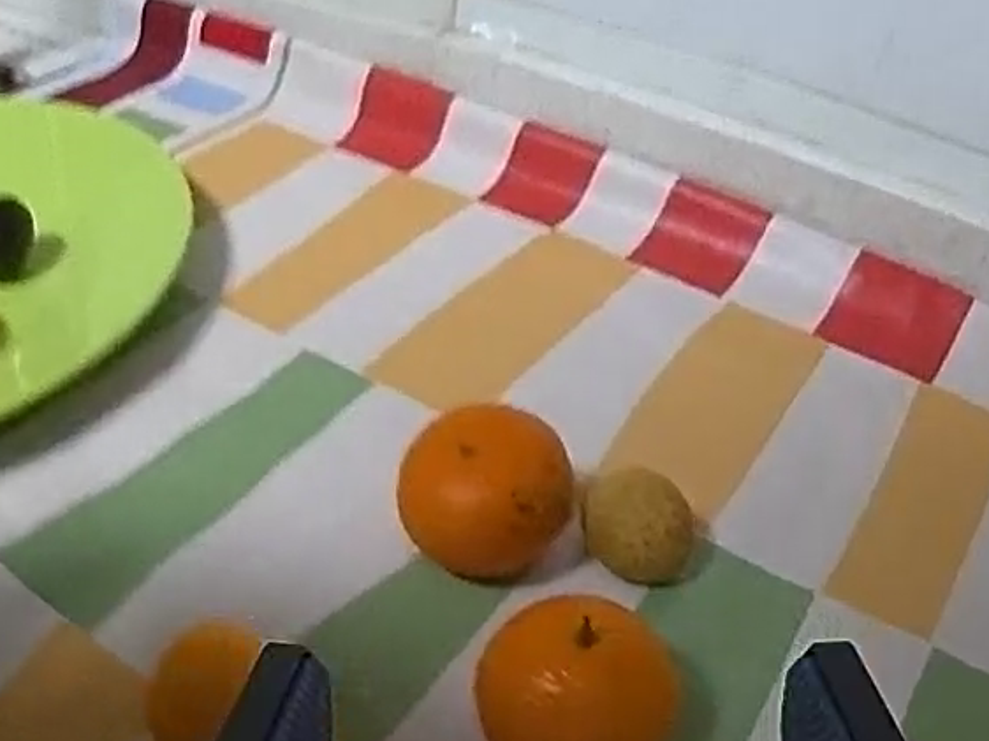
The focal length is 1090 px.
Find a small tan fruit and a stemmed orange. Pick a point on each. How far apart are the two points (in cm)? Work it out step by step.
Small tan fruit: pixel (639, 521), depth ≈ 25.1 cm
Stemmed orange: pixel (578, 689), depth ≈ 19.8 cm
Offset across the image ≈ 2.9 cm
Depth offset = 25.1 - 19.8 = 5.3 cm
Distance = sqrt(offset across the image^2 + depth offset^2) = sqrt(2.9^2 + 5.3^2) = 6.0 cm
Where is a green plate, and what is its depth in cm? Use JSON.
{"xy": [83, 206], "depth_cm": 34.6}
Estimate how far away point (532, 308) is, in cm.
34.7
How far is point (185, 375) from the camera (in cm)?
30.1
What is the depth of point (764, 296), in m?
0.369
